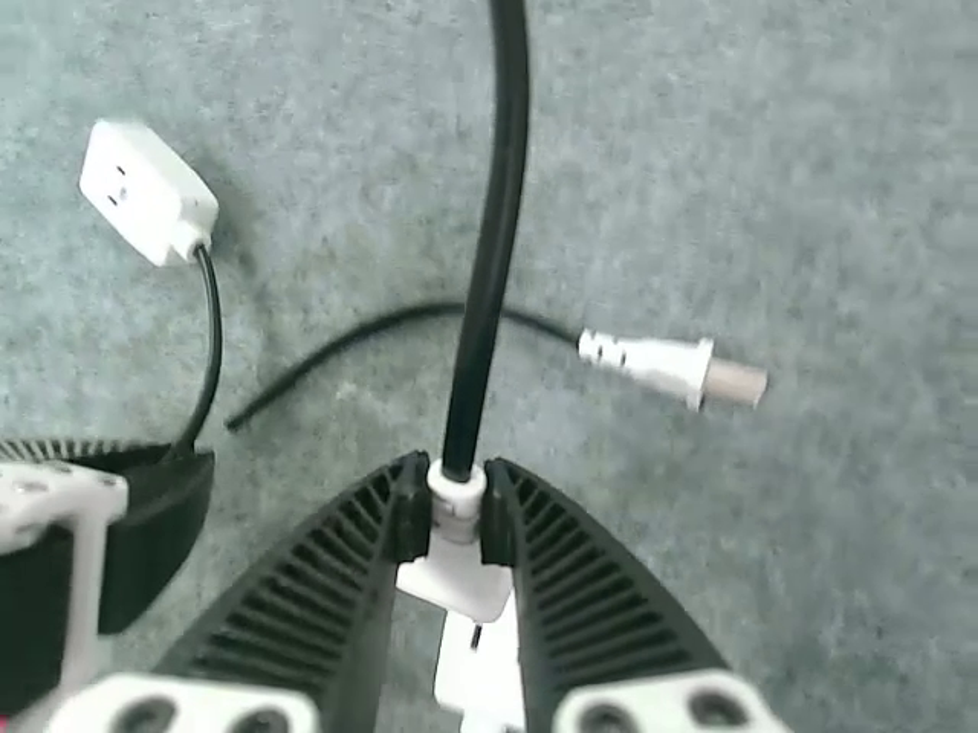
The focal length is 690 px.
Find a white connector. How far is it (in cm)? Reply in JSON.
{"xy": [674, 367], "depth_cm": 19.3}
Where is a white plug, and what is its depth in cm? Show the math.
Position in the image: (138, 182)
Edges: (90, 135), (200, 245)
Apparent span = √((200 − 90)² + (245 − 135)²) = 156 px
True span ≈ 5.5 cm
Distance = focal length × true span ÷ apparent span = 690 × 5.5 ÷ 156 = 24.3 cm
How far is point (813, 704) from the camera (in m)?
0.177
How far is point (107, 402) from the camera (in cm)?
23.3
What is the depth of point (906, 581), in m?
0.184
